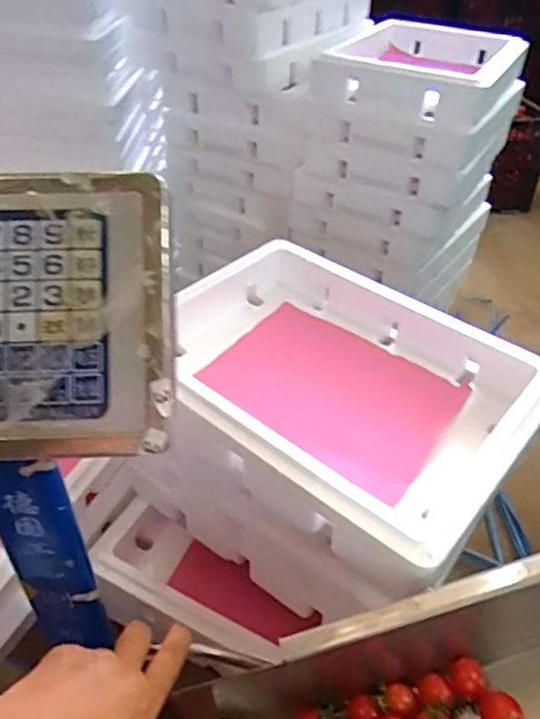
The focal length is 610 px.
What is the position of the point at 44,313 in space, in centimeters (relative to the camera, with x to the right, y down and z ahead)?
(-11.6, -2.4, 31.1)

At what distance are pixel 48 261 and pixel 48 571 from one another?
0.273m

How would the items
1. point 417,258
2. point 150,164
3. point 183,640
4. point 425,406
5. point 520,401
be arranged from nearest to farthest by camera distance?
1. point 183,640
2. point 520,401
3. point 425,406
4. point 417,258
5. point 150,164

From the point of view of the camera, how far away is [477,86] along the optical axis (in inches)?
32.03

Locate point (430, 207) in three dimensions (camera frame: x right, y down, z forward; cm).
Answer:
(24.9, -23.6, 93.7)

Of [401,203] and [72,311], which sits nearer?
[72,311]

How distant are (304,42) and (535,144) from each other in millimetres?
1001

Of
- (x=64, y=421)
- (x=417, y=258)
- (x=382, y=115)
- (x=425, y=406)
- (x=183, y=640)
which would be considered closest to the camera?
(x=64, y=421)

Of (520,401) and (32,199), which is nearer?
(32,199)

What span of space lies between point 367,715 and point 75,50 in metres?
0.933

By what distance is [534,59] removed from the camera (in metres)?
2.172

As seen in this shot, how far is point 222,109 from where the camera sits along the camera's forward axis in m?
1.023

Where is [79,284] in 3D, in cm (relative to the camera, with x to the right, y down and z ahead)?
(-9.8, -3.9, 31.2)

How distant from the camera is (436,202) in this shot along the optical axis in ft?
3.032

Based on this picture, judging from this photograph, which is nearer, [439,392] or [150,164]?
[439,392]

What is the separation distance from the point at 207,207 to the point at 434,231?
44.2cm

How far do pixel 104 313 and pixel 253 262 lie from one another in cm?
36.3

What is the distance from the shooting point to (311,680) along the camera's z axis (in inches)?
16.38

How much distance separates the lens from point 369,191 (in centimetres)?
97.2

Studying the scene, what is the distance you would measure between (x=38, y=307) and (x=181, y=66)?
2.930ft

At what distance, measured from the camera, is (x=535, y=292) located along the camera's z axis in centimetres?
152.4

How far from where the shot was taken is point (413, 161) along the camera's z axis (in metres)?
0.902

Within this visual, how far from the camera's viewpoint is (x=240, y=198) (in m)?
1.131
